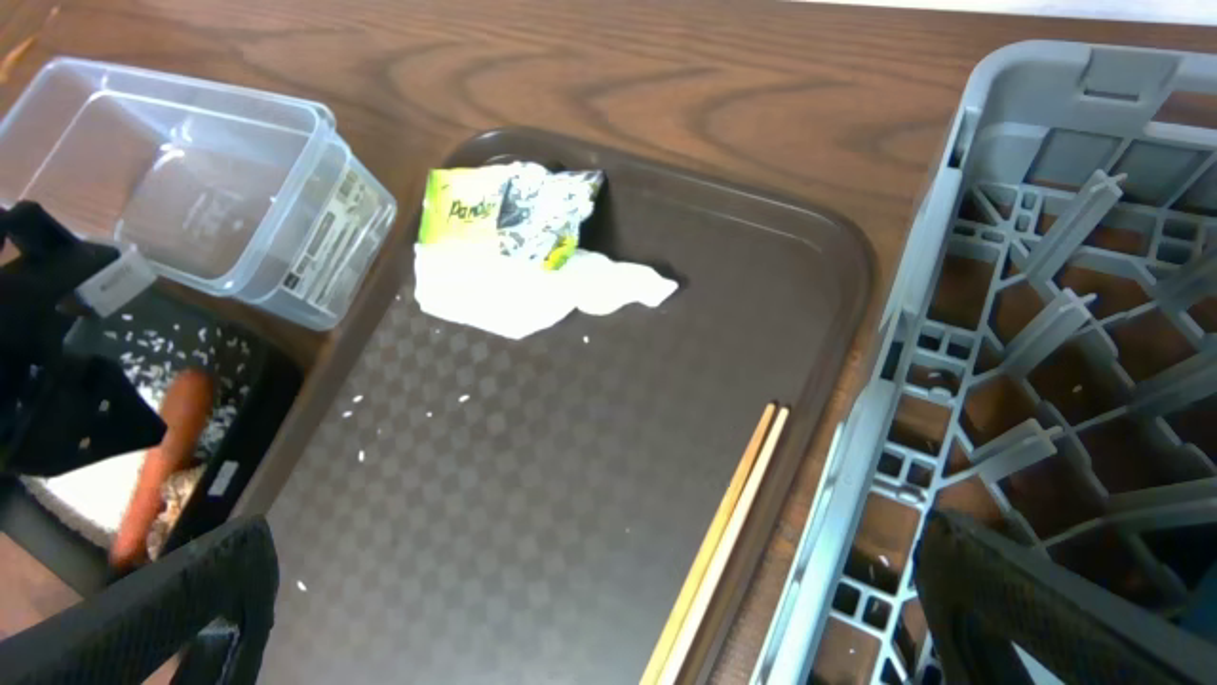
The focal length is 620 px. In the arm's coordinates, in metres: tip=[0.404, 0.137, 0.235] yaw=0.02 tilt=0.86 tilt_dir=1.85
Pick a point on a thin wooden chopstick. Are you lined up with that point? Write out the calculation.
Thin wooden chopstick: at (719, 520)
Going straight down, the gripper lands at: (740, 585)
Offset right in the image: about -0.008 m
Offset up in the image: about 0.031 m
Image right, in the arm's axes = (cos(yaw), sin(yaw)) = (cos(0.02), sin(0.02)) = (1.000, 0.020)
Image up, in the arm's axes = (-sin(yaw), cos(yaw)) = (-0.020, 1.000)
Move = offset right * image right + offset up * image up = -0.008 * (1.000, 0.020) + 0.031 * (-0.020, 1.000) = (-0.009, 0.031) m
New position = tip + move = (0.404, 0.137) + (-0.009, 0.031) = (0.395, 0.168) m
Distance to move = sqrt((-0.009)^2 + 0.031^2) = 0.032 m
Lined up (within 0.02 m)? 0.032 >= 0.02, so no
